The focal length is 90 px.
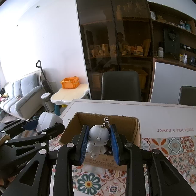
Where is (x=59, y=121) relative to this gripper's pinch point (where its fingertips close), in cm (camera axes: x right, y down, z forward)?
(-7.2, -0.2, 2.7)

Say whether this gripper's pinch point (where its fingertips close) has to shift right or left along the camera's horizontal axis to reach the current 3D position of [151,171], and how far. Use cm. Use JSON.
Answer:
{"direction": "right", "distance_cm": 4.1}

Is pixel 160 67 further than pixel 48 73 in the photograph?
No

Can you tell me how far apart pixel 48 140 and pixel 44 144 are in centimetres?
2.8

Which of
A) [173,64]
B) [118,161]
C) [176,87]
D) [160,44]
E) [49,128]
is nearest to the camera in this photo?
[118,161]

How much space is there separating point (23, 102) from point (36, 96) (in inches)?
14.88

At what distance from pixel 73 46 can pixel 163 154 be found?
1.733 meters

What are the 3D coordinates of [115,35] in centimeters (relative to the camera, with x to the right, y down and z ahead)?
(19.9, -73.7, 89.9)

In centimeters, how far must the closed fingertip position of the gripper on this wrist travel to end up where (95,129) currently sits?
2.4

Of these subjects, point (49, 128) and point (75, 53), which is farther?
point (75, 53)

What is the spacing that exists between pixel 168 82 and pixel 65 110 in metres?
1.090

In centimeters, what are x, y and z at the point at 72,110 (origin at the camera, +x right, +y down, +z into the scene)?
(-17.9, 8.2, 63.0)

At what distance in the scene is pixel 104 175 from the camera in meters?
0.253

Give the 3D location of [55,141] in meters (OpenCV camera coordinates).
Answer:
(-0.224, 0.222, 0.408)

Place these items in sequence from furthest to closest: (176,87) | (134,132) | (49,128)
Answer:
(176,87) > (134,132) > (49,128)

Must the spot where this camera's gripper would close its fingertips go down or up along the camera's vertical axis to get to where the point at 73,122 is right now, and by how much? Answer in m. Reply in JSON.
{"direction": "down", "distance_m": 0.045}

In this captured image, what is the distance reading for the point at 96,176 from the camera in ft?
0.823

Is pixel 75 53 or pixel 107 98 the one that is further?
pixel 75 53

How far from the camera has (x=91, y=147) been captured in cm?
10.5

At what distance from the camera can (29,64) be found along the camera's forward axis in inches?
70.37

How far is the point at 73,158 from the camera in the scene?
0.064 m

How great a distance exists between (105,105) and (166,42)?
1239mm

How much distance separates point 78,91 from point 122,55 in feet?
2.750

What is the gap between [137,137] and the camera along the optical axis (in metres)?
0.240

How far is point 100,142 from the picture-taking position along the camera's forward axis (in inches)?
3.93

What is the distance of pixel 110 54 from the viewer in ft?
3.487

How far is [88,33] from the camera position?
946 mm
